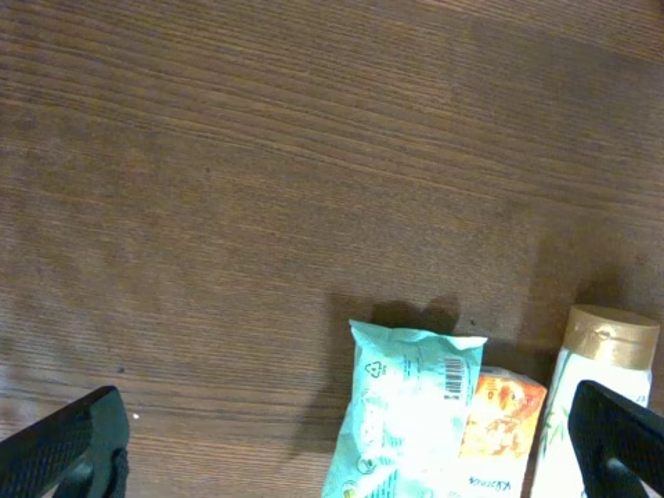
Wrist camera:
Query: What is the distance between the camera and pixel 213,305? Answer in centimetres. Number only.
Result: 26.7
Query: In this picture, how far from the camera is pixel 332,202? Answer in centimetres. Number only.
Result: 26.8
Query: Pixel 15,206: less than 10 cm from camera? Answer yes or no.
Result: no
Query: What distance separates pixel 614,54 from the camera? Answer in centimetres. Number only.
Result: 27.5
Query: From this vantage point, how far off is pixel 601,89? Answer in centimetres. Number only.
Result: 27.6
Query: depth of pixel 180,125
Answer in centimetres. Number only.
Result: 25.7
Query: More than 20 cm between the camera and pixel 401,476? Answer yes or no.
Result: yes
